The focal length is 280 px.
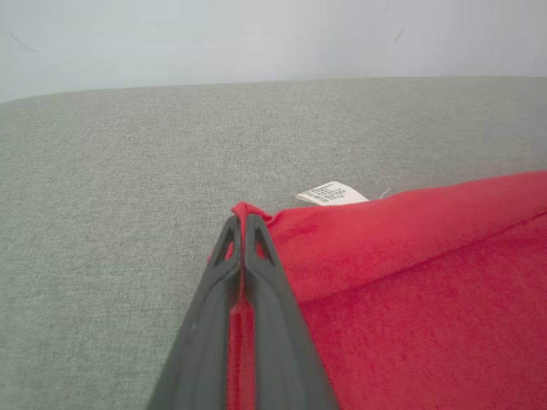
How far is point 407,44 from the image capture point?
0.457 meters

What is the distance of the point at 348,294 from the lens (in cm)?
14.3

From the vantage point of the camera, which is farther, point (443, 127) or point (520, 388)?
point (443, 127)

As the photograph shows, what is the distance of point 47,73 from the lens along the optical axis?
0.395m

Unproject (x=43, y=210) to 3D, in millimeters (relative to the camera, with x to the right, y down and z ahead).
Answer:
(-155, 4, 165)

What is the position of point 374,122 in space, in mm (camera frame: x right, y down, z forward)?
(85, -71, 247)

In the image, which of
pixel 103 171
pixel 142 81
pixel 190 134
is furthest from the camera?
pixel 142 81

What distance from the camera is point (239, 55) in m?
0.430

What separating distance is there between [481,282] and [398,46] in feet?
1.409

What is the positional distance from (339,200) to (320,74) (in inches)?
14.28

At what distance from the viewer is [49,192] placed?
17.6cm

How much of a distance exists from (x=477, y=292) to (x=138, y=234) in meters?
0.188

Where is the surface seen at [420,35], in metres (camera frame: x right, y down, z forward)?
(0.225, -0.261, 0.450)

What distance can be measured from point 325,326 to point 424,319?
0.159 feet

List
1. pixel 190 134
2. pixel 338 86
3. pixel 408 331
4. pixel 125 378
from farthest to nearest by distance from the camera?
pixel 338 86 → pixel 190 134 → pixel 408 331 → pixel 125 378

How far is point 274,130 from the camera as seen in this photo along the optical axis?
23.3 centimetres

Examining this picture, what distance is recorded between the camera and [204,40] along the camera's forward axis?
0.406 m

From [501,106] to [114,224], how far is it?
35.3 cm

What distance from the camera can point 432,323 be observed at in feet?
0.448

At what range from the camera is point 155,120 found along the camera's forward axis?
241mm

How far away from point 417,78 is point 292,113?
0.558 feet

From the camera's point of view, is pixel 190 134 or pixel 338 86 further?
pixel 338 86

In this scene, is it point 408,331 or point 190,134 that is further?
point 190,134
